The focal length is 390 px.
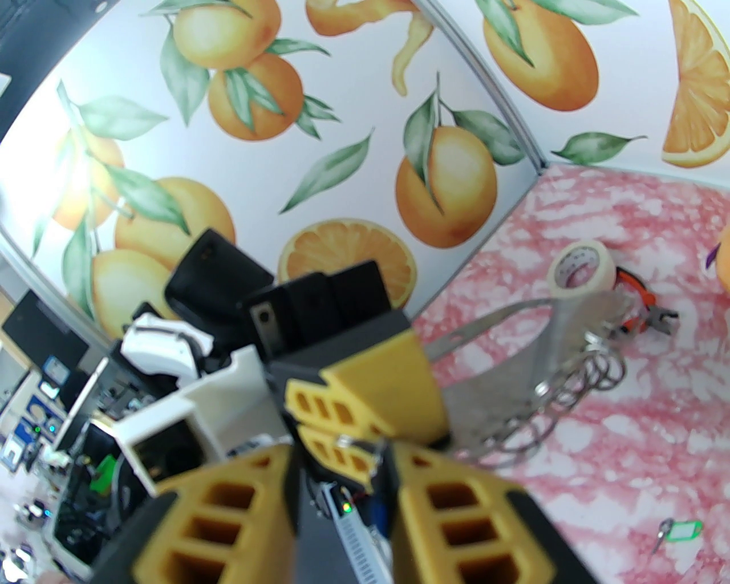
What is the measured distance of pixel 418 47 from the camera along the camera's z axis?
0.703m

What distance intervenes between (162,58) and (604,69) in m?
0.817

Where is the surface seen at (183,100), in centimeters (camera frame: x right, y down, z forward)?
(-30.1, -33.3, 61.5)

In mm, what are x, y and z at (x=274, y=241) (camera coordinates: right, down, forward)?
(-134, -68, 742)

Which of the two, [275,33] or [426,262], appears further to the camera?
[426,262]

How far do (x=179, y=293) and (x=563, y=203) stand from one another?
2.362ft

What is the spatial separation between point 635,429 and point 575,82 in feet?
1.999

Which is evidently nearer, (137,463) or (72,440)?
(137,463)

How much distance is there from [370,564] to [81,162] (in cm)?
86.2

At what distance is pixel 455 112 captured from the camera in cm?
76.7

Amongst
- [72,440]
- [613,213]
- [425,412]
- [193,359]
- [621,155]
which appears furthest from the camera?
[72,440]

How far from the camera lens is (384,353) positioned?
0.381 ft

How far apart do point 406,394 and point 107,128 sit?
2.450ft

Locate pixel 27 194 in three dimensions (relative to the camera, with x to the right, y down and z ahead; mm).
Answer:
(-661, -172, 559)

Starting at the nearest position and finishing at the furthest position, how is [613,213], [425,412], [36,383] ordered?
1. [425,412]
2. [613,213]
3. [36,383]

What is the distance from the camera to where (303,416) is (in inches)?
5.34

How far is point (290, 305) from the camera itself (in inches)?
6.69

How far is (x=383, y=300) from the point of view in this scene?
17.3cm

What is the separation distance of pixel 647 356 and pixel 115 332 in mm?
938

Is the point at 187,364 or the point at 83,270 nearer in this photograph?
the point at 187,364

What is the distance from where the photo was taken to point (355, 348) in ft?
0.414

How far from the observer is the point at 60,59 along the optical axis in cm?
50.0

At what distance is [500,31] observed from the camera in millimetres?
596
